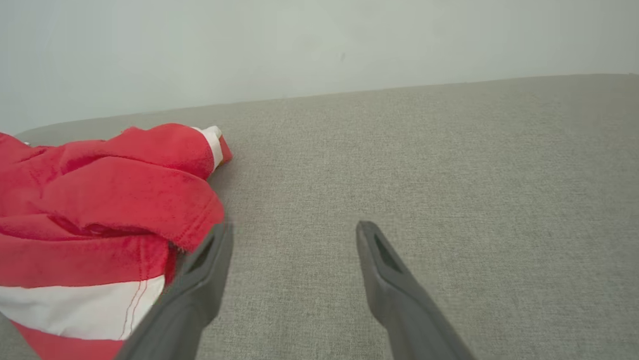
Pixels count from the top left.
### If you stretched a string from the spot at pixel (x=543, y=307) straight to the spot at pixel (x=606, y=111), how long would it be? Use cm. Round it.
25 cm.

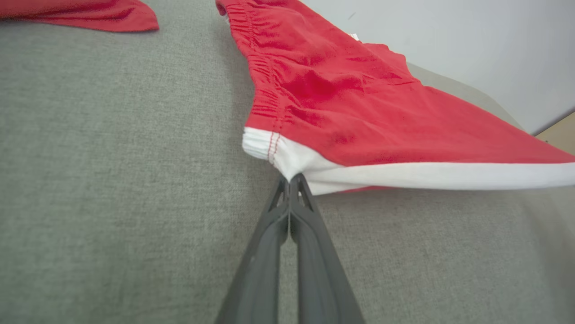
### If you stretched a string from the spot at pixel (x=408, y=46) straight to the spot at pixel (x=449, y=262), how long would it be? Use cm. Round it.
57 cm.

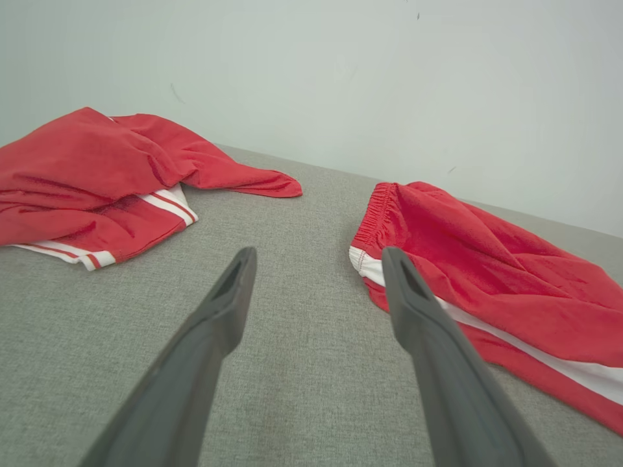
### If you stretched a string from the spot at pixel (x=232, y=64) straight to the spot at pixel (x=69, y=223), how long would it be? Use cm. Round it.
43 cm.

